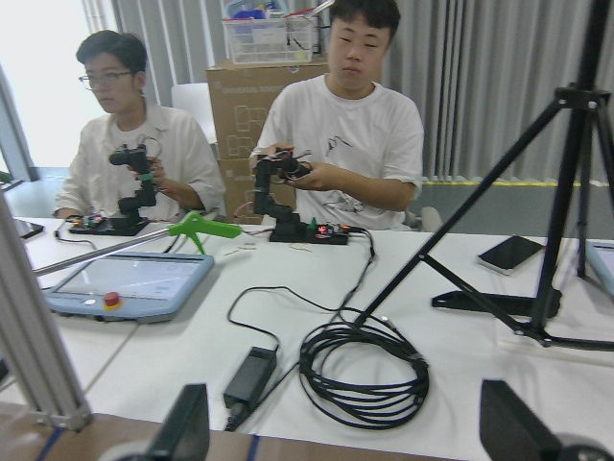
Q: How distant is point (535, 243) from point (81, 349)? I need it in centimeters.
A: 96.3
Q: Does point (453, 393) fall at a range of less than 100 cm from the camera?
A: Yep.
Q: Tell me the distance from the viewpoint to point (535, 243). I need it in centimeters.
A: 101.7
